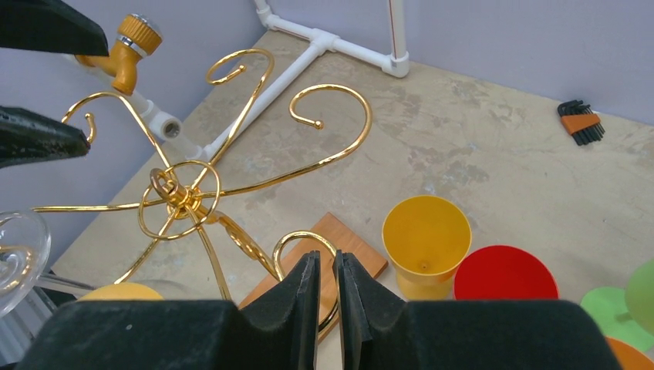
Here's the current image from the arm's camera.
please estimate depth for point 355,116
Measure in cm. 62.3 cm
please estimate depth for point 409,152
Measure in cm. 56.1 cm
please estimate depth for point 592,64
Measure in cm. 46.9 cm
